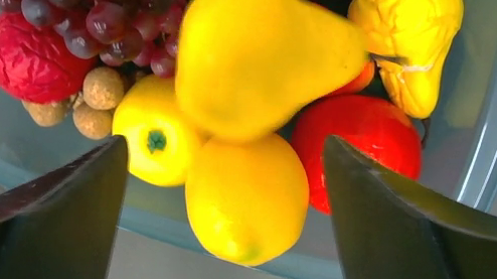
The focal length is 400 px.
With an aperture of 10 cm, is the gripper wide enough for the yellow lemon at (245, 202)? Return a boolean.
True

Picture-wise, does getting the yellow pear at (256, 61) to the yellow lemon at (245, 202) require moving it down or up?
Down

